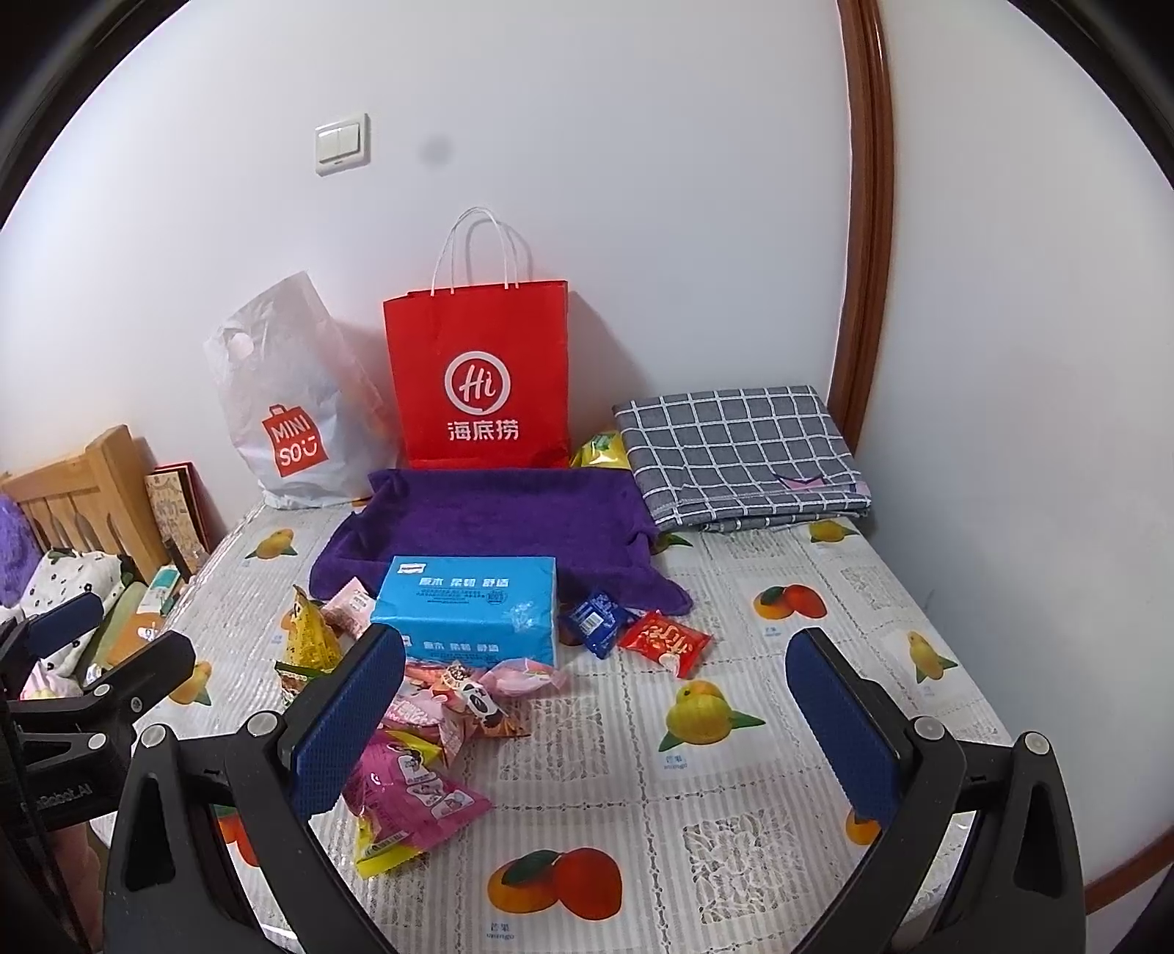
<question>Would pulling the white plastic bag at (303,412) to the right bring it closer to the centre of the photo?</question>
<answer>Yes.</answer>
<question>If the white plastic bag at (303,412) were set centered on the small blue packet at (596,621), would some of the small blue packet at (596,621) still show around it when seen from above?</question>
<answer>No.</answer>
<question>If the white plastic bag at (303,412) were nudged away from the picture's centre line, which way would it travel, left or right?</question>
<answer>Left.</answer>
